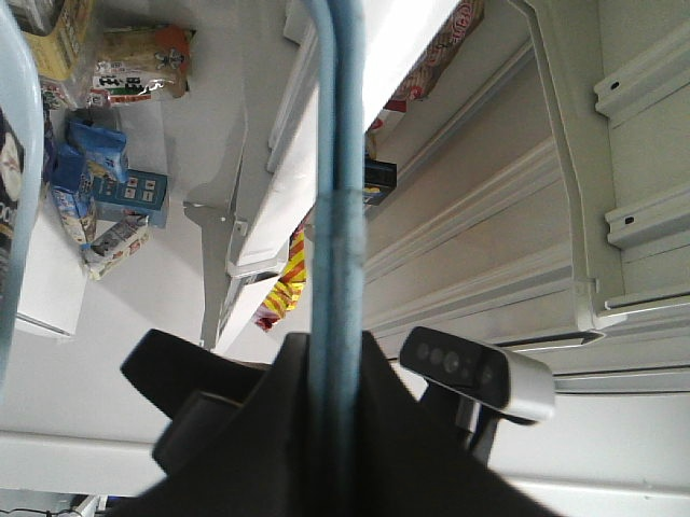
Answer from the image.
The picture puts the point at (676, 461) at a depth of 1517 mm.
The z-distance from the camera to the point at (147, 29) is 682 mm.
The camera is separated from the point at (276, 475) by 68 mm.
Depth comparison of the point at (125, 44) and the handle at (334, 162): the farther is the point at (125, 44).
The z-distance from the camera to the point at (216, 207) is 1297 mm.
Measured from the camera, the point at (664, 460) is 1511 mm away.
